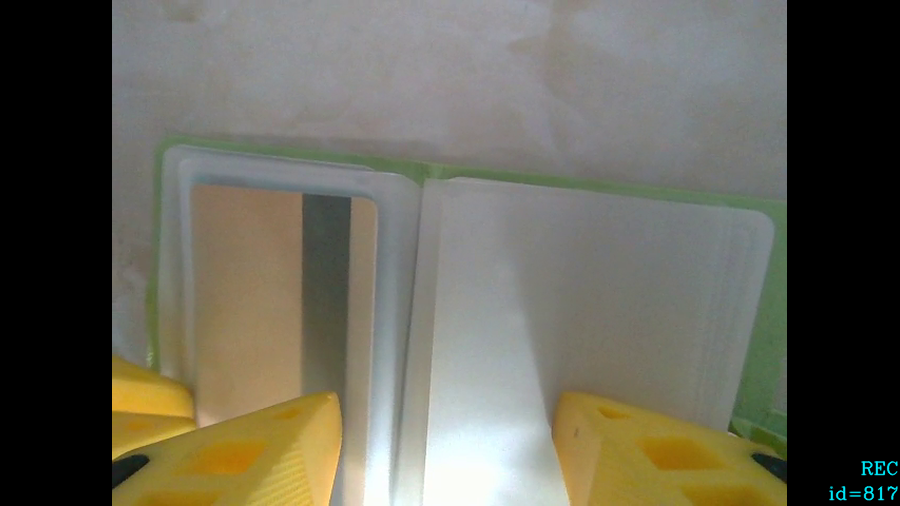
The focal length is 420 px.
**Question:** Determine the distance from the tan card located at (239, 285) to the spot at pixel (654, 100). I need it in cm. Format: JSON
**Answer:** {"result_cm": 10.3}

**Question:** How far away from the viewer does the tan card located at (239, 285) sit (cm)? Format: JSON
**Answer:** {"result_cm": 10.3}

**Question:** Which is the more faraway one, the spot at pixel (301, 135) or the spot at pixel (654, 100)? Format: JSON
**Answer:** {"result": "spot at pixel (301, 135)"}

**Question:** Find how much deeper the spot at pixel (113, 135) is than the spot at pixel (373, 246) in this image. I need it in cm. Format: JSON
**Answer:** {"result_cm": 2.6}

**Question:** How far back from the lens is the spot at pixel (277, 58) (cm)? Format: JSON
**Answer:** {"result_cm": 10.6}

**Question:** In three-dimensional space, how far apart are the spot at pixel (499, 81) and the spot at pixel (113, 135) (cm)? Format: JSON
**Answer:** {"result_cm": 11.9}

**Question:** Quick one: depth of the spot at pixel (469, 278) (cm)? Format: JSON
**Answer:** {"result_cm": 9.2}

